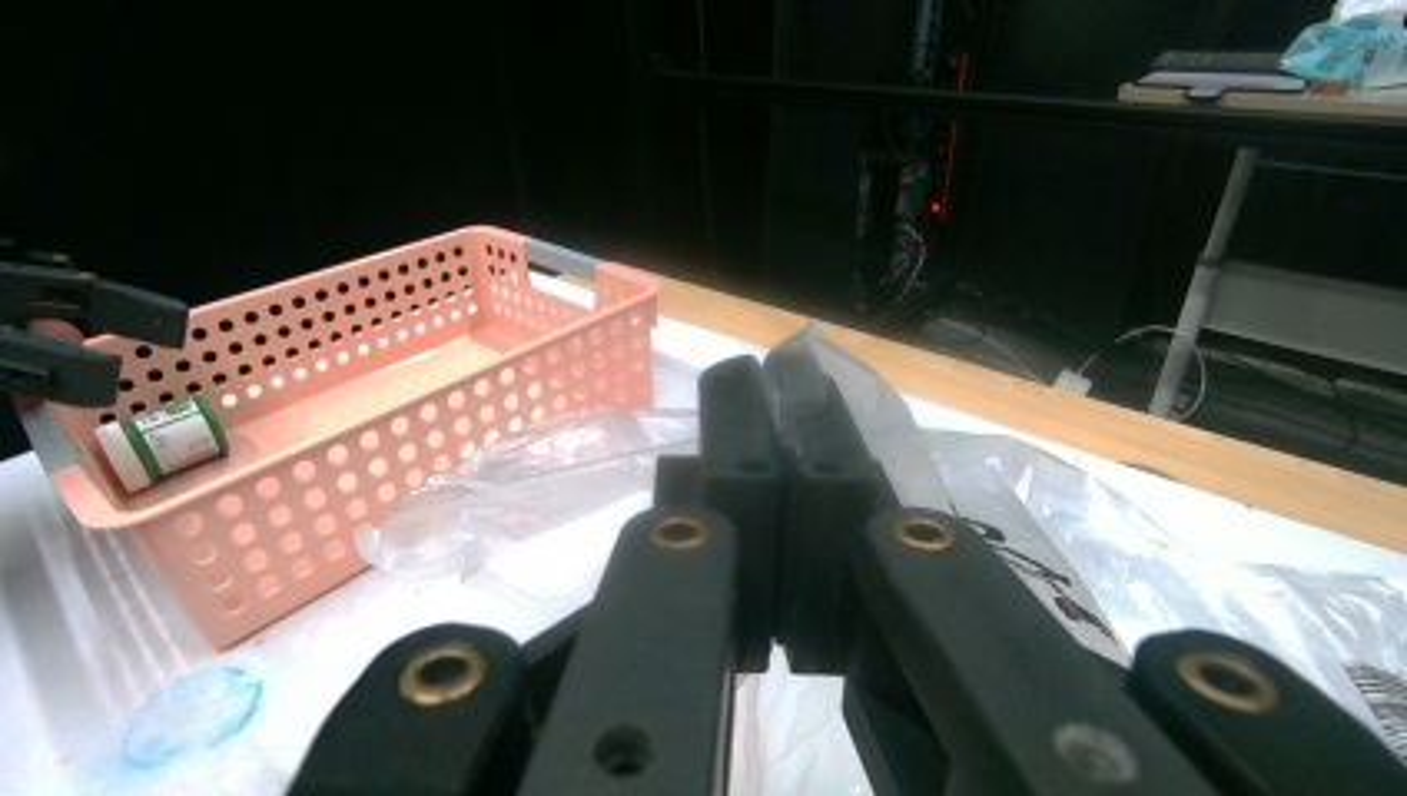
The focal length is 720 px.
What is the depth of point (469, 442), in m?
0.367
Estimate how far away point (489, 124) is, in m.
1.362
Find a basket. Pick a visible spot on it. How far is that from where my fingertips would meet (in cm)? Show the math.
Where the fingertips would meet: pixel (759, 439), depth ≈ 11.2 cm
Basket: pixel (393, 356), depth ≈ 53.3 cm
Forward = object depth - fingertip depth = 53.3 - 11.2 = 42.1 cm
Right of the fingertips ≈ -23.7 cm
Down from the fingertips ≈ -3.7 cm
Total distance = √(forward² + right² + down²) = √(42.1² + (-23.7)² + (-3.7)²) = 48.5 cm
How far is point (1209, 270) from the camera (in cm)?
141.5
